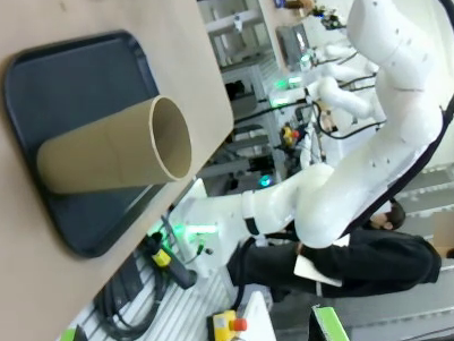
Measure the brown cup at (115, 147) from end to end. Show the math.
Real size ~ 16.8 cm
Edges: (36, 162), (190, 134)
Size in pixels = sqrt((190 - 36)**2 + (162 - 134)**2) = 157 px
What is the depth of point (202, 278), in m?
1.075
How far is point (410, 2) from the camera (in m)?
3.496
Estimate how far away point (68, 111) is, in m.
0.478
